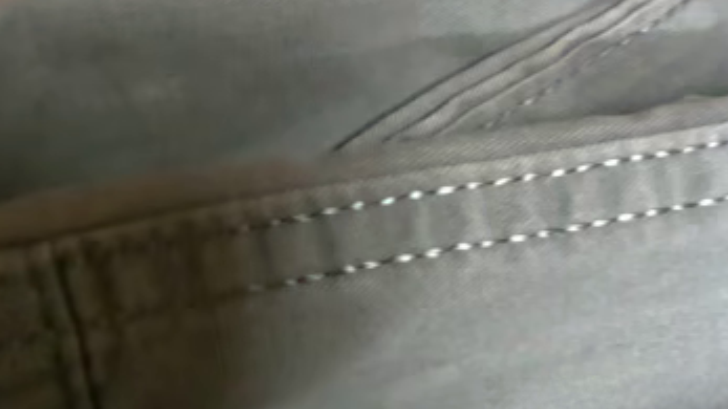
As seen in the photo, which lies farther from the camera: point (219, 345) or point (632, 47)? Answer in JSON.
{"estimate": "point (632, 47)"}

Measure how far point (632, 47) and point (443, 7) are from each other. I need it in mm. Answer in JSON.
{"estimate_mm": 37}

How distant is point (219, 345) from point (124, 105), in mm? Answer in JSON.
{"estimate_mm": 39}

Quick one: depth of point (124, 105), in mm? Answer in JSON.
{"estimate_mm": 102}

Is the camera more than 200 millimetres away from point (334, 22)? Answer in JSON.
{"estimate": false}

Now find how far point (454, 187) is from point (508, 34). I need it in mm. Answer in JSON.
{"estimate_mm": 29}

What's the distance to point (508, 34) from the camera position, in mm? Answer in JSON.
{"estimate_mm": 119}

